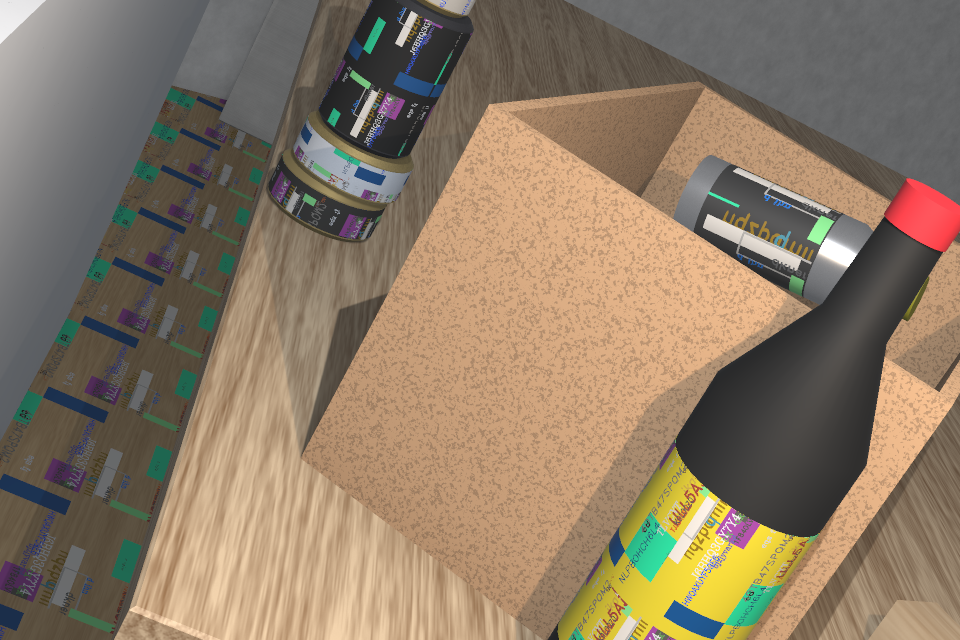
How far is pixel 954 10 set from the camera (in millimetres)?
5336

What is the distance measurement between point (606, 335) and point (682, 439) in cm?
8.7

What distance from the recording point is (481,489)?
0.806 meters

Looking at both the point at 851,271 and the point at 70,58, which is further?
the point at 70,58

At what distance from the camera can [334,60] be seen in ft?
5.101

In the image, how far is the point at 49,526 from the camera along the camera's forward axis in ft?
7.151

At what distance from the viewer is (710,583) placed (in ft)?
2.243

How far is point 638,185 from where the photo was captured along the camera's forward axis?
3.635ft

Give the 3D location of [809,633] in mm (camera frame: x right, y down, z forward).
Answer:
(201, 192, 963)

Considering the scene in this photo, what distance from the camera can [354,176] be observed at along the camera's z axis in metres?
1.115

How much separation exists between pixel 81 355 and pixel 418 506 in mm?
1905

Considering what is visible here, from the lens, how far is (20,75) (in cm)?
67.5

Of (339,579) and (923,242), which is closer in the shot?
(923,242)

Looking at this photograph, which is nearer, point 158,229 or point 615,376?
point 615,376

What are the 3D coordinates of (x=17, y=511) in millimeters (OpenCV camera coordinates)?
(-638, 264, 2174)

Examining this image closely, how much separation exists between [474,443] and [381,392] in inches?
2.25

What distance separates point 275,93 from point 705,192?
9.953ft
